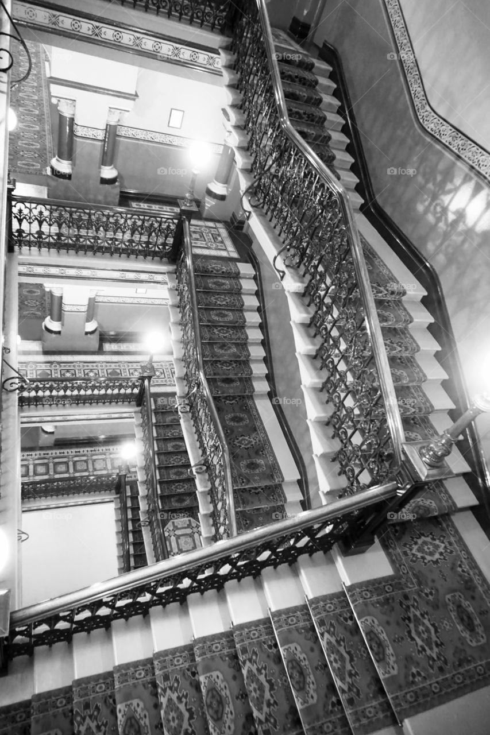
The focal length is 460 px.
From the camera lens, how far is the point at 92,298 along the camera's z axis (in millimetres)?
9336

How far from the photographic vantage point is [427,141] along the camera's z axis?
4.45 metres

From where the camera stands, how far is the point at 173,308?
6.36 m

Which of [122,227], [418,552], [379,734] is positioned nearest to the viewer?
[379,734]

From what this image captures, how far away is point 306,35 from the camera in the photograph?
5.86m

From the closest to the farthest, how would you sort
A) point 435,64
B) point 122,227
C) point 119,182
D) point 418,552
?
point 418,552
point 435,64
point 122,227
point 119,182

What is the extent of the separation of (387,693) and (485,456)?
7.09ft

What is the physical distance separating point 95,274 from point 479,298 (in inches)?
229

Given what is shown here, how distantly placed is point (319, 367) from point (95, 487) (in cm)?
681

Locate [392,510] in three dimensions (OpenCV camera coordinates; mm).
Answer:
(925, 902, 2865)

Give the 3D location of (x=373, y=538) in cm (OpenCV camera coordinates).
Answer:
(88, 117, 311)

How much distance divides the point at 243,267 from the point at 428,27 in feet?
11.7

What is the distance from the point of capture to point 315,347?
4020 mm

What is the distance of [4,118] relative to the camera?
3.03 meters

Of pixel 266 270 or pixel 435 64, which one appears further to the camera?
pixel 266 270

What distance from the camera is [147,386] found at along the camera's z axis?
7344mm

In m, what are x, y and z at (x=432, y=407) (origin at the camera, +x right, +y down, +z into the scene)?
(1.68, 0.36, 4.08)

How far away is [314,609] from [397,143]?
4530 millimetres

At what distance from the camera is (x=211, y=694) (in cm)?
262

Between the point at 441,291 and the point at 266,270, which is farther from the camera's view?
the point at 266,270

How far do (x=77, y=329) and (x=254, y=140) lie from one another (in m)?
6.31

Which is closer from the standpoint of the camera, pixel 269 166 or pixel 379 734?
pixel 379 734

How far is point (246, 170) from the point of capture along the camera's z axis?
4.99 meters
